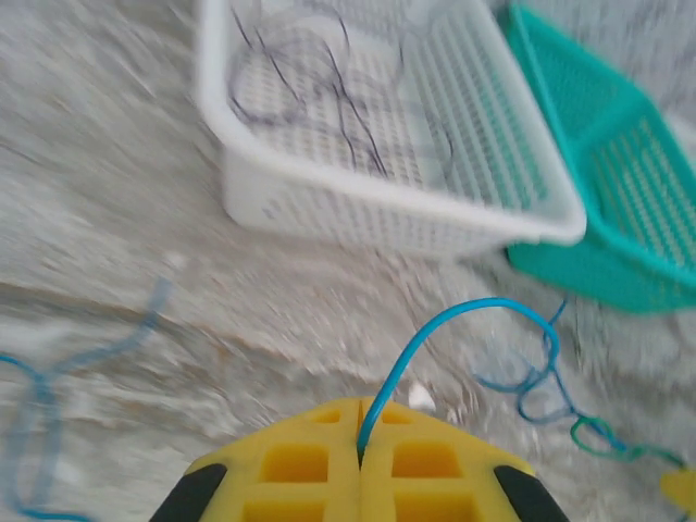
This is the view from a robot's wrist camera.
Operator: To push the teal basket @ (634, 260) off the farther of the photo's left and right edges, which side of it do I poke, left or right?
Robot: right
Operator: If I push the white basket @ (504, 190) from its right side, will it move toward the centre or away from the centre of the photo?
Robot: toward the centre
